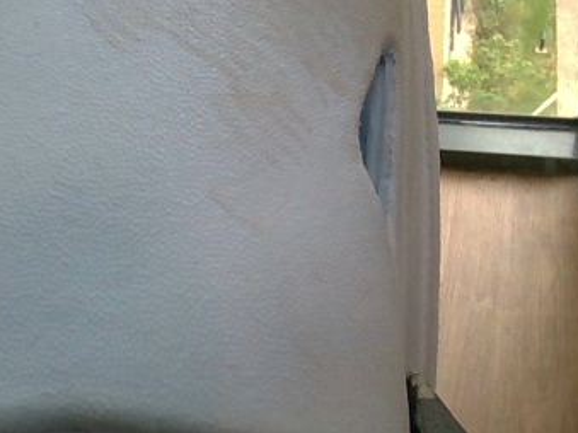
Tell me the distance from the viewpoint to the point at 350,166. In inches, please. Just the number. 3.1
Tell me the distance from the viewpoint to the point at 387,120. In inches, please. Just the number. 3.5
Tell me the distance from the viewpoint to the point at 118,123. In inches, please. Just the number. 2.8
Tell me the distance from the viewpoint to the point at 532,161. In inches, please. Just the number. 39.0
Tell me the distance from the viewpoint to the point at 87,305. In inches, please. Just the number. 2.5
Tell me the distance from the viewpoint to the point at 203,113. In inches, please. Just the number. 2.9
